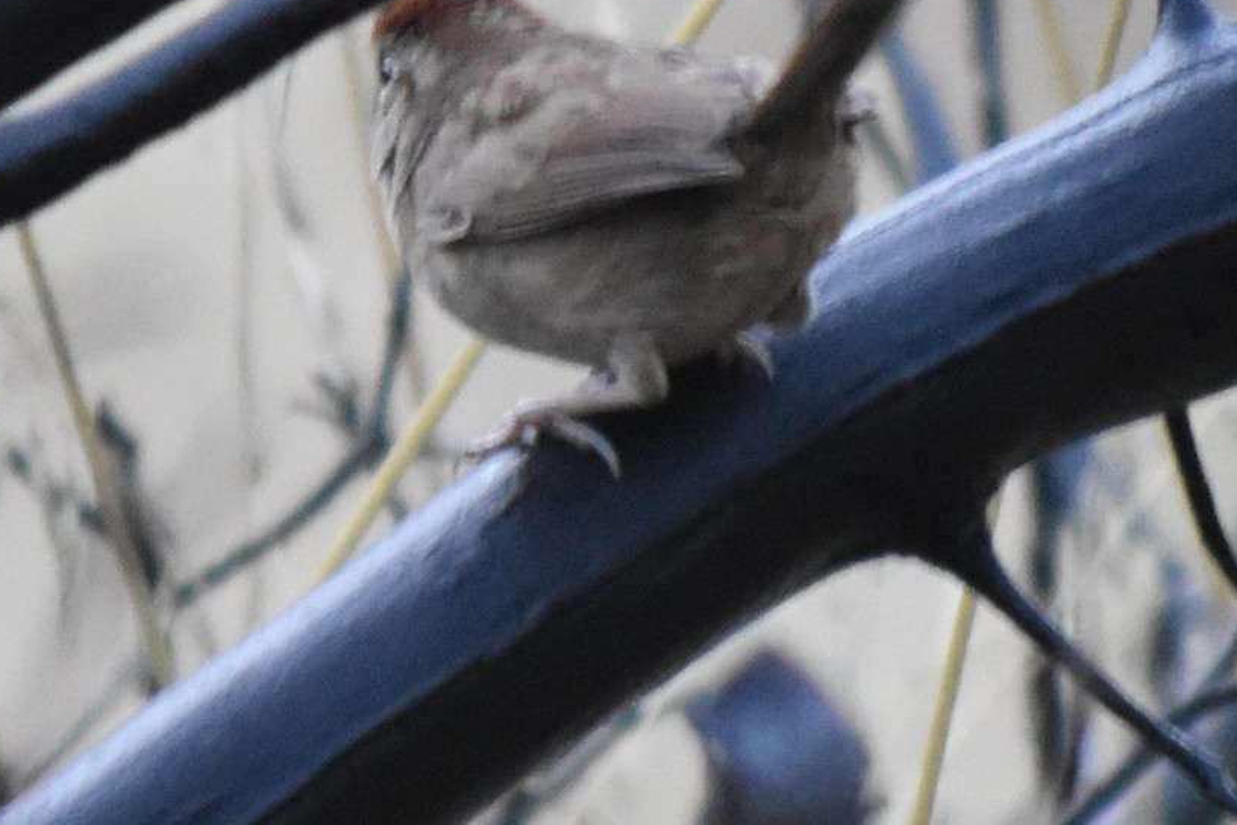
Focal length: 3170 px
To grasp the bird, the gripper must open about 62 mm.
